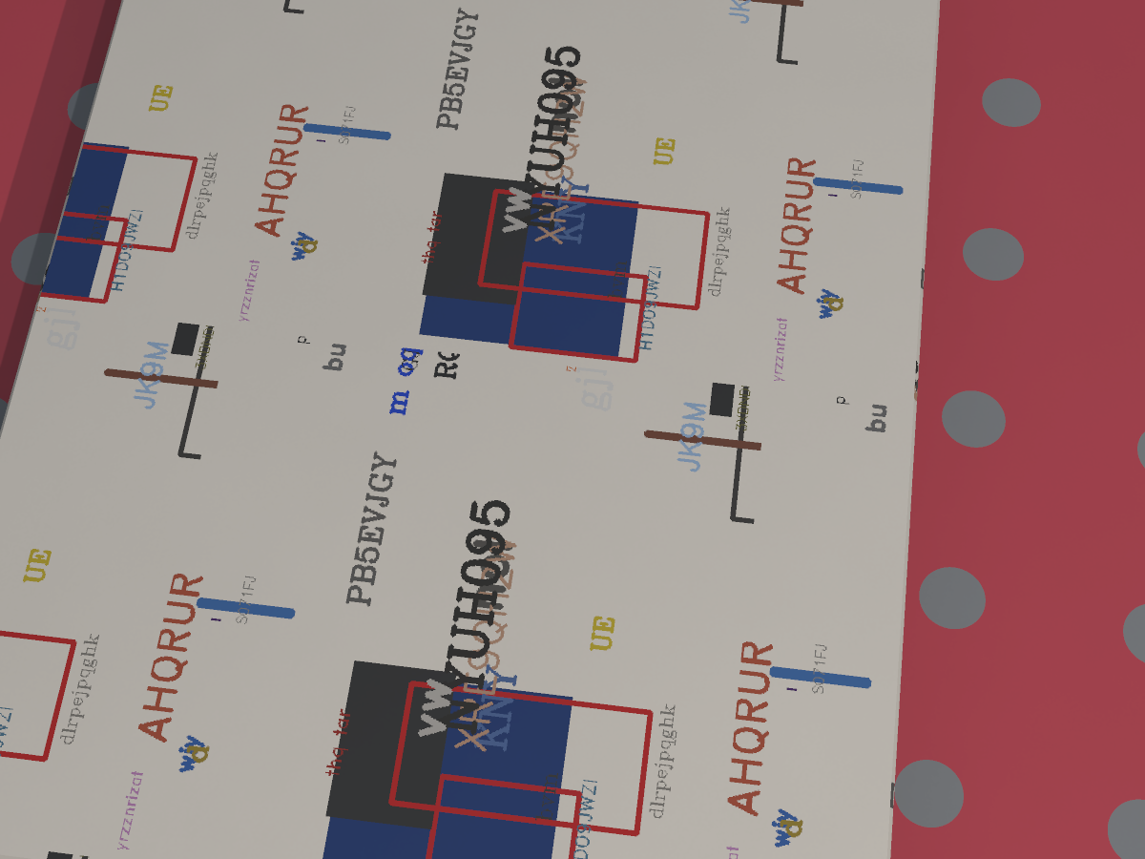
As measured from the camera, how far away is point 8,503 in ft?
1.442

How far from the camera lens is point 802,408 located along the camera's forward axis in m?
0.449

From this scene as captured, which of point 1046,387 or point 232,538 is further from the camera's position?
point 1046,387

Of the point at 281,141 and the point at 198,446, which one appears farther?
the point at 281,141

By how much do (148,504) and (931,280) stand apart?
8.65 inches

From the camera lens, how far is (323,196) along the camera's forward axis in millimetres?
474

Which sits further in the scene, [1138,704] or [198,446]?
[1138,704]

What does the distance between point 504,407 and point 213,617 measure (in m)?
0.081

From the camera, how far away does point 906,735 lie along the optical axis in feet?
1.561

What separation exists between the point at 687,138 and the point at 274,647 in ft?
0.526

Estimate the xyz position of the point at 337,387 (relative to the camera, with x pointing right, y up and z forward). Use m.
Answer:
(-0.054, 0.010, 0.452)

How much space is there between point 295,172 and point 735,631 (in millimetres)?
156

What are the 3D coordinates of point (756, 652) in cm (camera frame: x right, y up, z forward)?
(4.0, -4.8, 42.4)

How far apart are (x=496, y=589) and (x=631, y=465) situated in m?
0.042

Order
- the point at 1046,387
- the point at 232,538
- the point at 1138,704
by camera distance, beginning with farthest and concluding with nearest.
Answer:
the point at 1046,387
the point at 1138,704
the point at 232,538

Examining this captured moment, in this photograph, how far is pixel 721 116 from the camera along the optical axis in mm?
484

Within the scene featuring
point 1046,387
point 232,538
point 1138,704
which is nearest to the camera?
point 232,538

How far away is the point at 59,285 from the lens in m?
0.464

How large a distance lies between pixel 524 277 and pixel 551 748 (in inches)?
4.52

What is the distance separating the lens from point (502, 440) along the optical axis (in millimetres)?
446

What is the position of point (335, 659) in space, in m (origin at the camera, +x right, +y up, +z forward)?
(-0.051, -0.050, 0.423)

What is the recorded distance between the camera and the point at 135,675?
0.422 m

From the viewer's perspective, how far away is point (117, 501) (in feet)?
1.442
